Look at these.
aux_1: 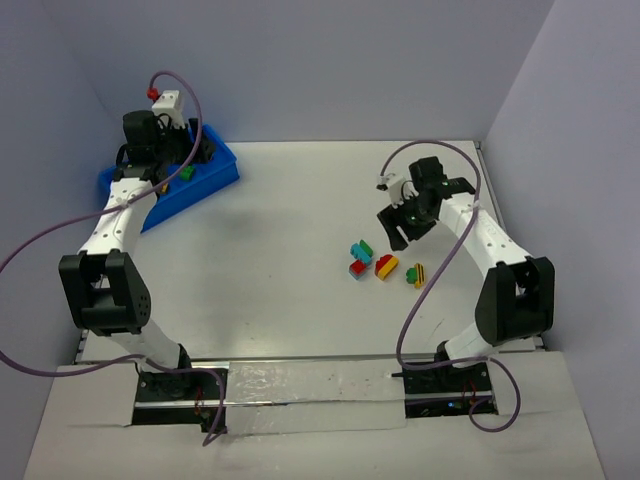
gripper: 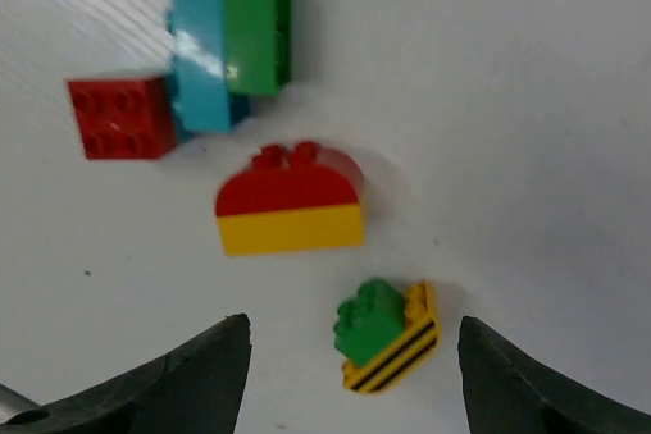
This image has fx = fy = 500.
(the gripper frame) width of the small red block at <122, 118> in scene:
1.4 in.
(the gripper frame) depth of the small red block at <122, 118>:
7.8 in.
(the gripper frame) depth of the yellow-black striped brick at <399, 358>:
9.7 in.
